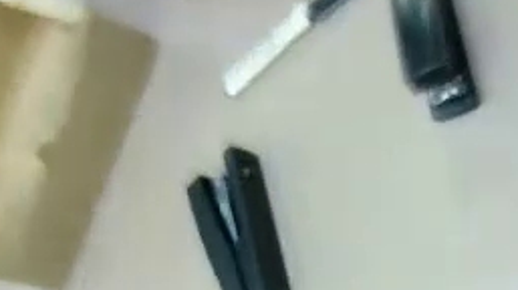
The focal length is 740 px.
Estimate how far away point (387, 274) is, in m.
0.470
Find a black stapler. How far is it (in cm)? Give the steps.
Location: (228, 202)
Endpoints: (201, 242), (274, 224)
Apparent size = sqrt((274 - 201)^2 + (242 - 224)^2) = 75 px
Real size ≈ 5.4 cm
Depth = focal length * real size / apparent size = 740 * 5.4 / 75 = 53.3 cm
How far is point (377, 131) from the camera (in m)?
0.494
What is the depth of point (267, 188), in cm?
53.8
